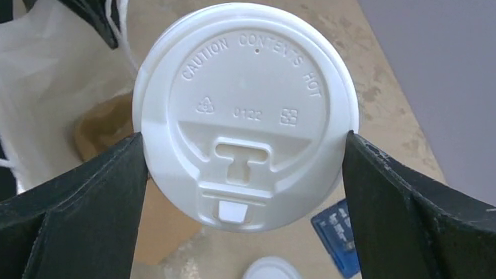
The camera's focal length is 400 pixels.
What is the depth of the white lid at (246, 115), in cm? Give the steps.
Real size ≈ 8.3 cm
Edges: (209, 7), (285, 224)
Size in pixels = √((285 - 209)² + (224 - 7)²) = 230 px
Depth = focal length · real size / size in pixels = 400 · 8.3 / 230 = 14.4 cm
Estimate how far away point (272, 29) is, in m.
0.138
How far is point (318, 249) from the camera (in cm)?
60.4
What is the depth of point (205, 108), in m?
0.142
